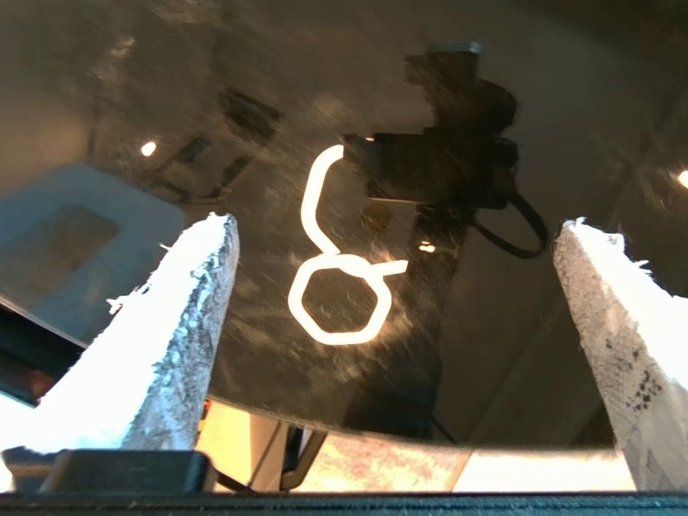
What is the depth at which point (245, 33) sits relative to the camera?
0.681 feet

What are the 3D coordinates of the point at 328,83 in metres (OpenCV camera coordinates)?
(-0.007, -0.078, 0.208)

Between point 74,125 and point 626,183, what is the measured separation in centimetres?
26.5

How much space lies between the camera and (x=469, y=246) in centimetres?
21.8

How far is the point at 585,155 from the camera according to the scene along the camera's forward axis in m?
0.20

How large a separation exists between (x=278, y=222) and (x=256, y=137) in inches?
1.65

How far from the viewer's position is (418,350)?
0.24 metres

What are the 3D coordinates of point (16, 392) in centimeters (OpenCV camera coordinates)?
(-25.1, 10.3, 36.0)

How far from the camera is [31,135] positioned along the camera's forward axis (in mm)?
246

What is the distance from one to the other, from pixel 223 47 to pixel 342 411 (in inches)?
7.70

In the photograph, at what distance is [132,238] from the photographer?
254 mm

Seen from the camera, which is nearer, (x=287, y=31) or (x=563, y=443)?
(x=287, y=31)

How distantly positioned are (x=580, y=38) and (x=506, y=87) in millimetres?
33

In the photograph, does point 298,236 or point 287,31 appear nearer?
point 287,31

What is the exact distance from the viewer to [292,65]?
0.683ft

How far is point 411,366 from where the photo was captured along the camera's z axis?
0.24 m

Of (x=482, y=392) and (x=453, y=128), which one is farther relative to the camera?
(x=482, y=392)

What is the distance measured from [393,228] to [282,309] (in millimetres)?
74

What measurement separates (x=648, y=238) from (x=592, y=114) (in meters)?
0.06

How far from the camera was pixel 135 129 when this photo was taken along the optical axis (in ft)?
0.77

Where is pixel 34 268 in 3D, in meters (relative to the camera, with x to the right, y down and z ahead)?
(-0.180, 0.006, 0.273)
